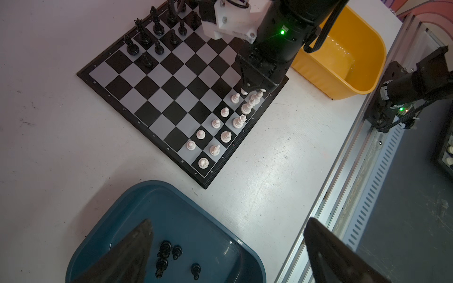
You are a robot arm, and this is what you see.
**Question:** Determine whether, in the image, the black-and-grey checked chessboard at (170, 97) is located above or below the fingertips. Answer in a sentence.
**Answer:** The black-and-grey checked chessboard at (170, 97) appears above the fingertips in the image.

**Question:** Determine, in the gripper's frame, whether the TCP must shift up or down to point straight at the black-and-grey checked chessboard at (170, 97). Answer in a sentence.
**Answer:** For pointing at the black-and-grey checked chessboard at (170, 97), the required vertical shift in the tool frame is up.

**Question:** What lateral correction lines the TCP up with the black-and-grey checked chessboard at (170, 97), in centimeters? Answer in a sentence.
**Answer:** Seen from the wrist camera, the black-and-grey checked chessboard at (170, 97) is offset from the fingertips by 10.0 centimeters to the left.

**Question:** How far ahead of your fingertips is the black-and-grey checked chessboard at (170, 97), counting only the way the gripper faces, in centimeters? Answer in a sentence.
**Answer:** The remaining forward travel before the fingers are even with the black-and-grey checked chessboard at (170, 97) is 23.1 centimeters.

